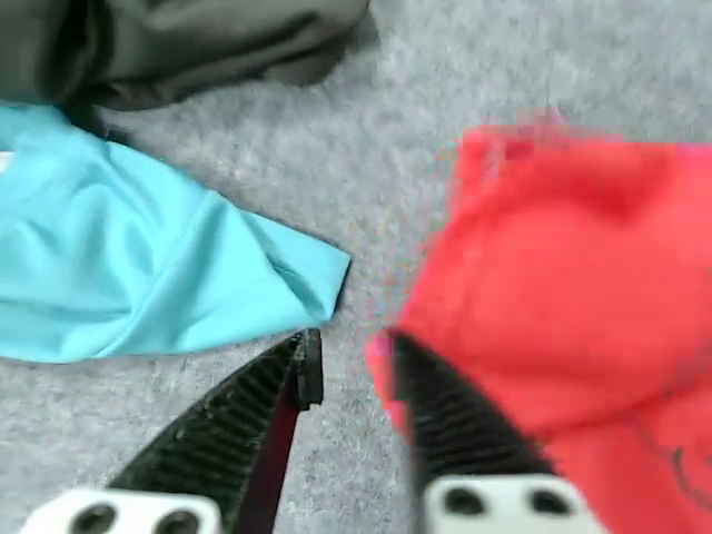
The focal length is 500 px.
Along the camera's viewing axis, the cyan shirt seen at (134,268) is 7.2 inches out.
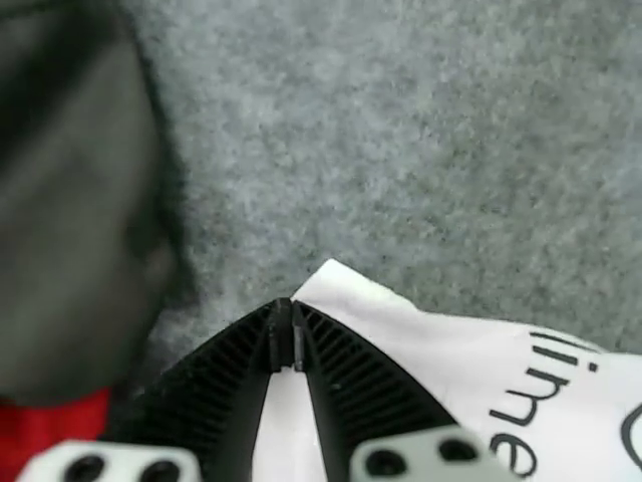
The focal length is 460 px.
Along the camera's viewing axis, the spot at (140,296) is 4.3 inches out.
